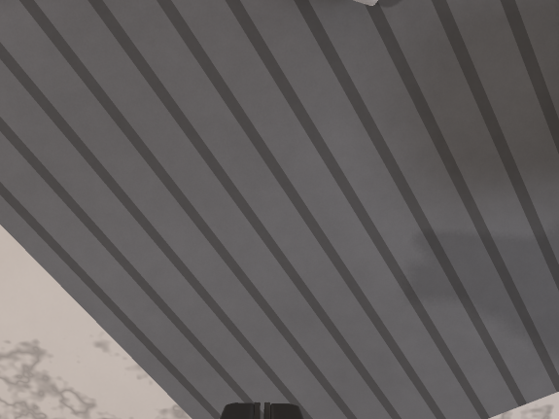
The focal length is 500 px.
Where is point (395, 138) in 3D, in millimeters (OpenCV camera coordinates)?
(57, -35, 247)

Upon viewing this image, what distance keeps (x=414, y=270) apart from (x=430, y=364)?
7.2 centimetres

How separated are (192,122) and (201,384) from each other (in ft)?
0.57

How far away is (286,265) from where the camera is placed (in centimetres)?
28.0

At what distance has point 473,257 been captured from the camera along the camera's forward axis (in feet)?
0.91

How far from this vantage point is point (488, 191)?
10.25 inches

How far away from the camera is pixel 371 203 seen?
0.26m

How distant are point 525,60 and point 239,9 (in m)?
0.13

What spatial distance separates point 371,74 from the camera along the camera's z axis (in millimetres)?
232

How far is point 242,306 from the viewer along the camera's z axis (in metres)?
0.29

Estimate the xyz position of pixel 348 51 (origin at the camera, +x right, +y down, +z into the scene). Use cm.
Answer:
(3.1, -7.2, 22.7)

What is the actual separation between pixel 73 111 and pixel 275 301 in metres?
0.15

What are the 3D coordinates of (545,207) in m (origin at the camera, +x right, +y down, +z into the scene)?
(0.140, -0.001, 0.265)

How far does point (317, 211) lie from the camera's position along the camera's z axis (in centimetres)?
26.4

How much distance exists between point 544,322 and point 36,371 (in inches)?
12.39

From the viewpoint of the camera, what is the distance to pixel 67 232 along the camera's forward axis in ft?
0.88

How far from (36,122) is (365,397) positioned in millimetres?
255

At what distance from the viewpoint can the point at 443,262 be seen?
0.919ft
